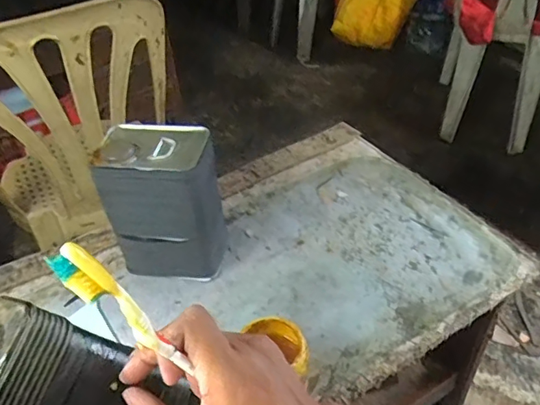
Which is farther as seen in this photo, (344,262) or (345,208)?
(345,208)

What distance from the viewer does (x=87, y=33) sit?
2.509ft

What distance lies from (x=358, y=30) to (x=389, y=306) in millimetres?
1617

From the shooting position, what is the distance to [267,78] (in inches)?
85.76

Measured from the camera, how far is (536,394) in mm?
1131

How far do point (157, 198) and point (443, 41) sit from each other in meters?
1.95

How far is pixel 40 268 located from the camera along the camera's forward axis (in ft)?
2.79

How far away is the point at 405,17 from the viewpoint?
6.806 ft

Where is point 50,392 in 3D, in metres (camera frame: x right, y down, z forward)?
(-0.144, 0.125, 0.331)

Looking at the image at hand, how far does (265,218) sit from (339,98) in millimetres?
1245

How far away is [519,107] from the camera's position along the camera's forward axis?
169.1cm

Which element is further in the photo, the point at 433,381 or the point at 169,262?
the point at 433,381

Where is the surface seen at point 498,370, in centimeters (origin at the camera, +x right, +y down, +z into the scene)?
(53.5, 39.4, 117.6)

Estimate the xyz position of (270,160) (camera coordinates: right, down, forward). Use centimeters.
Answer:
(0.2, -8.8, 105.4)

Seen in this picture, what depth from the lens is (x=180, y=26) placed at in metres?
2.20

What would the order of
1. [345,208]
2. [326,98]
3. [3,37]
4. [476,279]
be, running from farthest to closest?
[326,98] > [345,208] > [476,279] > [3,37]

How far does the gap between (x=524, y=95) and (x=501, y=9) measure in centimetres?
30.7

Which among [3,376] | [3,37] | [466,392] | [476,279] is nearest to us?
[3,376]

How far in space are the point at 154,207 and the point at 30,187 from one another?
56.1cm

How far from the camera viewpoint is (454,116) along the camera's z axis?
6.182 feet

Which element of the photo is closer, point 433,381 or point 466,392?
point 433,381

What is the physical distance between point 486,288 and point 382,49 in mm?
1611

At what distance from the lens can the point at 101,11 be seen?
0.75m
